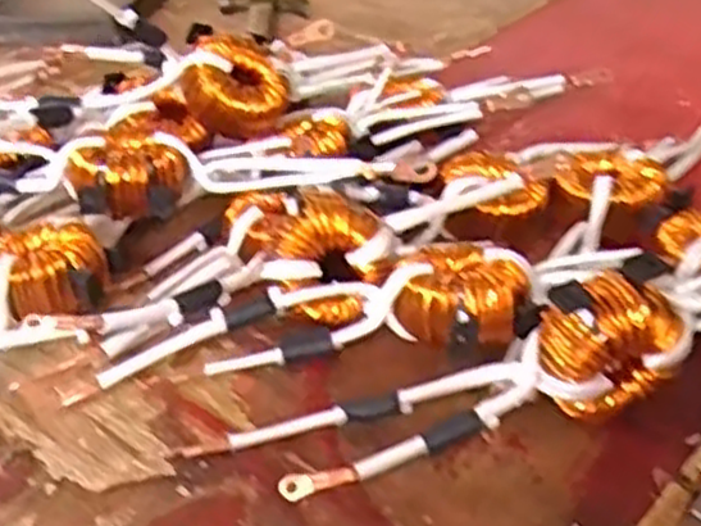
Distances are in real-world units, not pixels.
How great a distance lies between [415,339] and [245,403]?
10.6cm

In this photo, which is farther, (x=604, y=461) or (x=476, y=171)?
(x=476, y=171)

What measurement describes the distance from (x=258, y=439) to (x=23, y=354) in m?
0.15

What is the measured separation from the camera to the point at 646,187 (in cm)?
63.0

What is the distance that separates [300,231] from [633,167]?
25.9cm

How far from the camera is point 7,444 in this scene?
498 millimetres

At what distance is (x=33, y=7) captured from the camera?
977mm

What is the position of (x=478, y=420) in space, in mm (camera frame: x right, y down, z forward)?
(66, 80, 472)

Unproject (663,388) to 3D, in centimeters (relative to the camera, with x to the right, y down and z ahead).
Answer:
(17.1, 6.8, 50.6)

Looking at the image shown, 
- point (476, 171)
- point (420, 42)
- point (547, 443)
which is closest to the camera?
point (547, 443)

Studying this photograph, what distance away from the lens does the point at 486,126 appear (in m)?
0.77

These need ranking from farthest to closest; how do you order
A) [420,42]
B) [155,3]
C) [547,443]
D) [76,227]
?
1. [155,3]
2. [420,42]
3. [76,227]
4. [547,443]

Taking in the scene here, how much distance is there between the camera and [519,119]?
0.79 meters

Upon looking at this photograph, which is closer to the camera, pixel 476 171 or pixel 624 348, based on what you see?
pixel 624 348

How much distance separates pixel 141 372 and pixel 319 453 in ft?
0.38

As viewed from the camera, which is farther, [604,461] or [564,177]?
[564,177]

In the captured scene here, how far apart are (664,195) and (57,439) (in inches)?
16.64

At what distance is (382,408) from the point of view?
502mm

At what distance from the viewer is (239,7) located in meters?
0.96

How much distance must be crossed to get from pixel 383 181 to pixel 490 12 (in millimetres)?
450

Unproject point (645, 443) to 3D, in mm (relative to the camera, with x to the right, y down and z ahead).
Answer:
(158, 96, 495)

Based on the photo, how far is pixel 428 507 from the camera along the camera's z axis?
46.8 cm

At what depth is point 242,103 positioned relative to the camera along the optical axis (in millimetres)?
634
